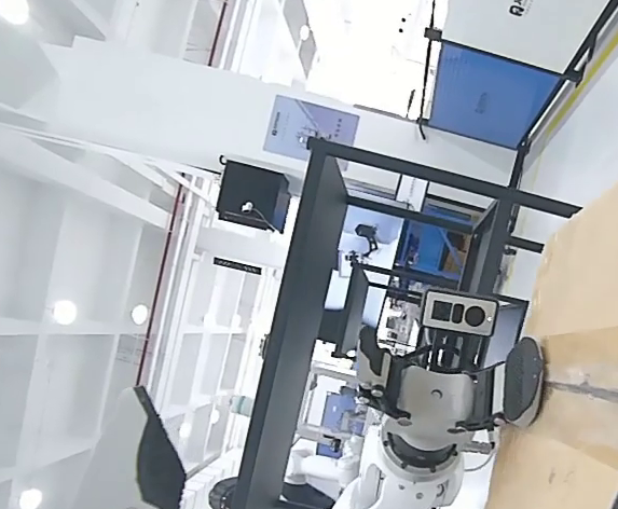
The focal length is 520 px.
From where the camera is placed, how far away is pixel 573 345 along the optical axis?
287mm

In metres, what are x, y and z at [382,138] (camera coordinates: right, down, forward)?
(0.596, -0.954, 4.649)

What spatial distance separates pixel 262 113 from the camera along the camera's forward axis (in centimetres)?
477.2

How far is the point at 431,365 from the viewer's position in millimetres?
407

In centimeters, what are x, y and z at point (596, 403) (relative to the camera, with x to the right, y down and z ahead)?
(13.9, 7.5, 23.0)

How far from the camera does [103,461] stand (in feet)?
0.319

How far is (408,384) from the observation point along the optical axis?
1.223 ft

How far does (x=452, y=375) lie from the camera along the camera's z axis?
373 mm

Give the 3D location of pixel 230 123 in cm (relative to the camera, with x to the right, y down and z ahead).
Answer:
(-66.6, -104.7, 482.4)

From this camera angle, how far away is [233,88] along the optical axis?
4.815 meters

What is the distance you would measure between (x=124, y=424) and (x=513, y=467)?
35.0cm

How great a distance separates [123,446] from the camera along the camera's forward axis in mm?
99

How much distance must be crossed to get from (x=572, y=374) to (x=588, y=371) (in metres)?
0.026

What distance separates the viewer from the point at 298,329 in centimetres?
101.4
